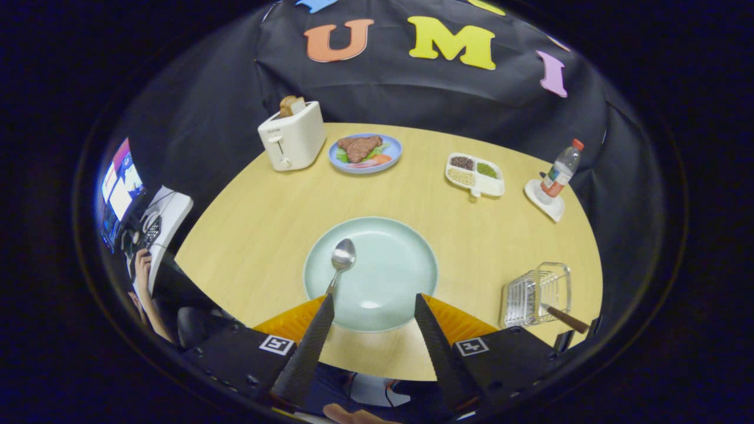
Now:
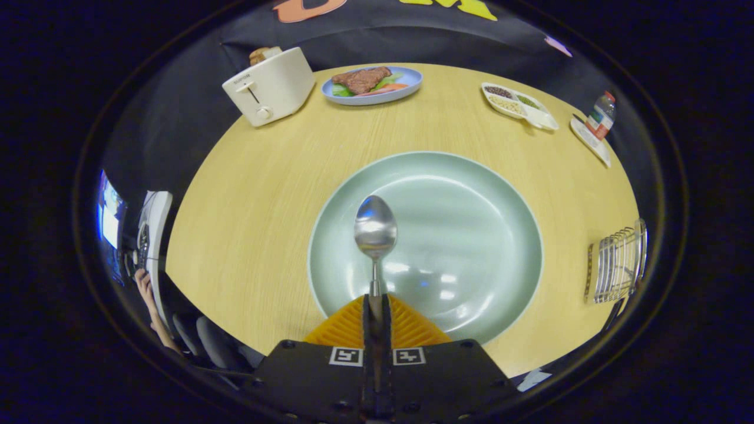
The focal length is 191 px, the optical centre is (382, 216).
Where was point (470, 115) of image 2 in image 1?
[429, 187]
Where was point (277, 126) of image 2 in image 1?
[292, 175]
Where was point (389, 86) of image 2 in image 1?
[376, 157]
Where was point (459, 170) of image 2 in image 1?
[398, 230]
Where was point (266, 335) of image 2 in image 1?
[262, 311]
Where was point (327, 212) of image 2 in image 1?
[318, 244]
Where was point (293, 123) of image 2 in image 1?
[304, 176]
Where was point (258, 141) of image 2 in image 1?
[277, 183]
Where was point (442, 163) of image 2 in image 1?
[389, 225]
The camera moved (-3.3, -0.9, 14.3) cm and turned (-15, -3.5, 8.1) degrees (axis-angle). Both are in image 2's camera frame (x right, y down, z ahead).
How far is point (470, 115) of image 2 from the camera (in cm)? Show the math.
In image 1: (429, 187)
Lens distortion: too large to triangulate
Depth by eye ~ 25.1 cm
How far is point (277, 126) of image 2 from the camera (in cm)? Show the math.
In image 1: (292, 175)
Lens distortion: too large to triangulate
Depth by eye ~ 29.2 cm
